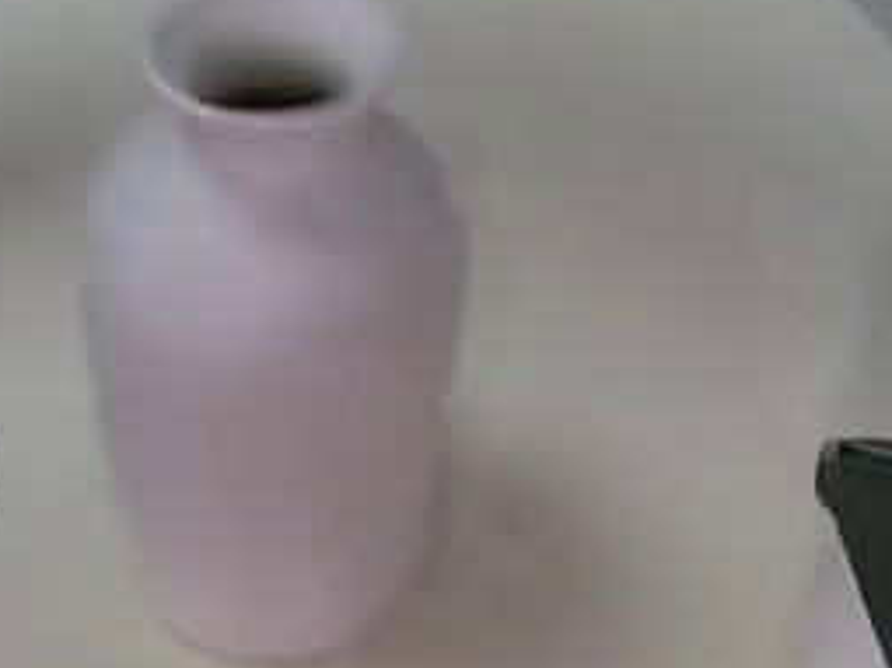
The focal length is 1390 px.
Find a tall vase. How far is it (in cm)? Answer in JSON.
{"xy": [278, 278], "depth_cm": 23.3}
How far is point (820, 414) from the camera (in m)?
0.365
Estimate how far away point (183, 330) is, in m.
0.244
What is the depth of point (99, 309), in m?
0.258
